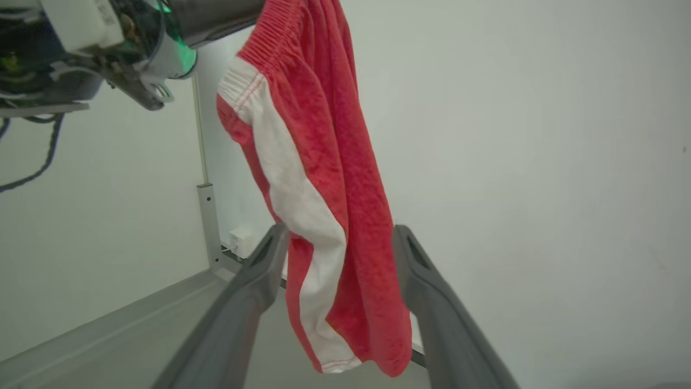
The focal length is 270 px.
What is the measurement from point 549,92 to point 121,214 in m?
0.936

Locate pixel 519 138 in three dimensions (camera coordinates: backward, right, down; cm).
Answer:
(-42.9, 29.6, -13.0)

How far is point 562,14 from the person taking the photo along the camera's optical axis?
352 mm

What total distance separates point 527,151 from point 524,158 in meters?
0.012

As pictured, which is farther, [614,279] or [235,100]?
[614,279]

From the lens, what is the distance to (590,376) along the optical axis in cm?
45.8

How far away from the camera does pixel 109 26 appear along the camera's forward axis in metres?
0.108

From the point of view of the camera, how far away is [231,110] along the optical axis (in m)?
0.126

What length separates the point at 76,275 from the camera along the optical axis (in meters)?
0.605

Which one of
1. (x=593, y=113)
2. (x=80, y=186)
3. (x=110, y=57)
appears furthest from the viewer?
(x=80, y=186)

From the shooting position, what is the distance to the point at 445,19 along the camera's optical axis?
44.3 centimetres

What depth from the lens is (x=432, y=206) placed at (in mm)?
552

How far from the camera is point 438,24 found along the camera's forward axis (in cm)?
45.1

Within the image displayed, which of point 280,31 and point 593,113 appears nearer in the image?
point 280,31

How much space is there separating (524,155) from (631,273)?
24.8cm

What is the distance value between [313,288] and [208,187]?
0.778 meters

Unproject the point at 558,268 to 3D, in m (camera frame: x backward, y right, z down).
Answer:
(-0.447, 0.380, 0.093)

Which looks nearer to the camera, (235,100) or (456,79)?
(235,100)

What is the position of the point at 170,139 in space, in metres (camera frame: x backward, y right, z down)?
(-0.706, -0.466, -0.207)

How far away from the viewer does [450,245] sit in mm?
551

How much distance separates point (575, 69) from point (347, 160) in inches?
17.31

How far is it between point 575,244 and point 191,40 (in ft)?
1.865

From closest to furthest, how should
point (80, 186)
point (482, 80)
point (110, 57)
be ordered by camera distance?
point (110, 57) → point (482, 80) → point (80, 186)
